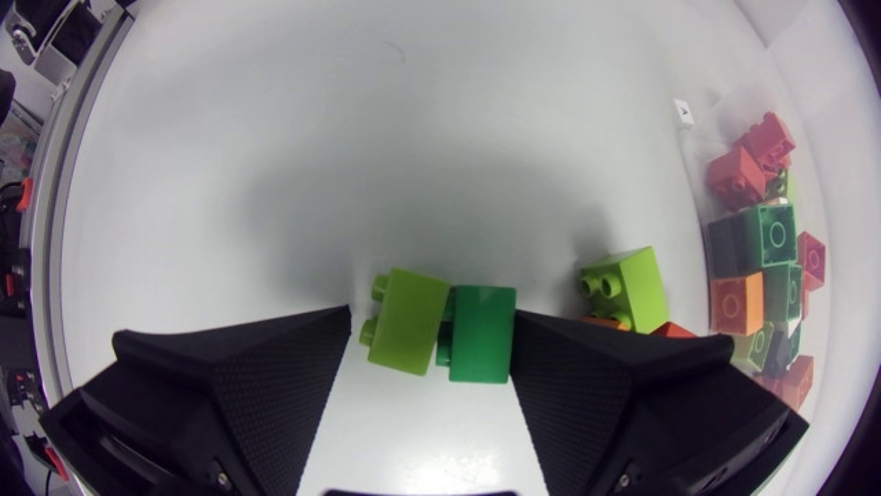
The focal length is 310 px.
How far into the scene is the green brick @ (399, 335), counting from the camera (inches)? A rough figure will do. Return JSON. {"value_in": 4}
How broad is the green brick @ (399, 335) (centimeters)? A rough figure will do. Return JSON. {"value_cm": 2}
